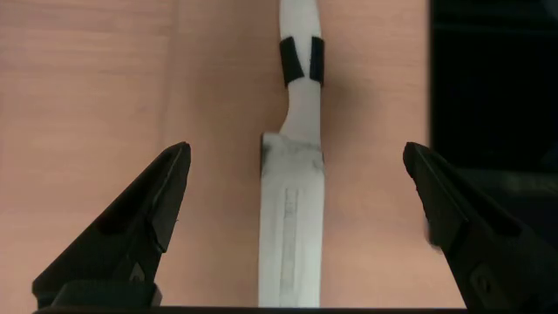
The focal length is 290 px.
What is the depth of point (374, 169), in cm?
22.2
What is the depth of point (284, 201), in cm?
20.6
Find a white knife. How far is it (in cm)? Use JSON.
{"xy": [291, 214], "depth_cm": 20.5}
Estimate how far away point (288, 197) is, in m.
0.21
